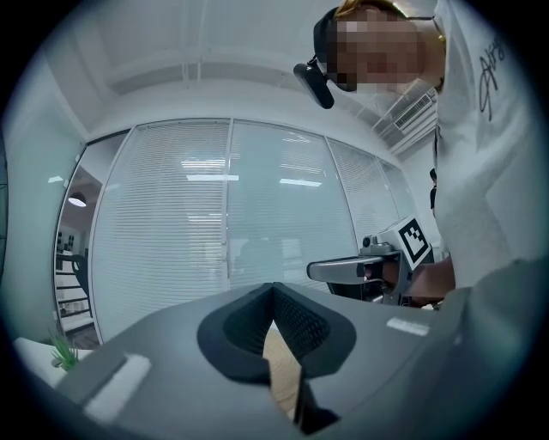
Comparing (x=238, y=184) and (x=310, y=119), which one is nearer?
(x=238, y=184)

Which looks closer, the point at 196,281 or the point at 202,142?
the point at 196,281

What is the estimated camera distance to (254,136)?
1.081 m

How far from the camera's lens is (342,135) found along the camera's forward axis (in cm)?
155.7

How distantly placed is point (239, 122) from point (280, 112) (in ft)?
1.853

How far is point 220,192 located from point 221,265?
483mm

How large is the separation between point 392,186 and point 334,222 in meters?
1.607

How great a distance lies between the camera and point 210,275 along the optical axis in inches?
26.92

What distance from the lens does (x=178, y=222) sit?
716 millimetres

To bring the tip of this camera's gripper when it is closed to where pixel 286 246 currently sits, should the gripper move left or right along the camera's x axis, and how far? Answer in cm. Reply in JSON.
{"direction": "right", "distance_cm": 6.3}

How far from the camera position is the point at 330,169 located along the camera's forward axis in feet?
4.036

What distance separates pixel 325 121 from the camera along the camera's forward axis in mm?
1536

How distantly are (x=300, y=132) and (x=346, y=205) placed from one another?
94.5 centimetres

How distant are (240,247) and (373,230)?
1.309 meters

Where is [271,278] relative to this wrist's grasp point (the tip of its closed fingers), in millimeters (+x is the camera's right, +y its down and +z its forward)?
(-34, 328, 669)

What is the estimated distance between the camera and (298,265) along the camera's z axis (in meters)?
0.856

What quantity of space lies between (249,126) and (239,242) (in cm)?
110.4

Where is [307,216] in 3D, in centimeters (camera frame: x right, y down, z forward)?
(24.7, -2.2, 98.4)

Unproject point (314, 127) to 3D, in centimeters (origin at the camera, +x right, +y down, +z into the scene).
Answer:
(48.6, -114.6, 139.2)

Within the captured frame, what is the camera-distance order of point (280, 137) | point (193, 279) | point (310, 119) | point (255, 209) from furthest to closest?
point (310, 119)
point (280, 137)
point (255, 209)
point (193, 279)

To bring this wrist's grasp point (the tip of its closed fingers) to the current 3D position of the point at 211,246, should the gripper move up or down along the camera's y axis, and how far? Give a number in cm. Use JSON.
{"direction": "down", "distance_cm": 11.3}

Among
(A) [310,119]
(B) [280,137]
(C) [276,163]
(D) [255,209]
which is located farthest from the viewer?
(A) [310,119]

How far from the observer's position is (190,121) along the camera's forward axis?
3.114 ft

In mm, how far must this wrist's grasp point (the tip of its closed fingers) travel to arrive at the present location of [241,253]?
717

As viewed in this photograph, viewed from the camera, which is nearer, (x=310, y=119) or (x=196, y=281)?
(x=196, y=281)

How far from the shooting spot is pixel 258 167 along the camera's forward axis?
989 mm

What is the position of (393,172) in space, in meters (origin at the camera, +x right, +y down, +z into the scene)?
(2.173, -0.862, 1.824)
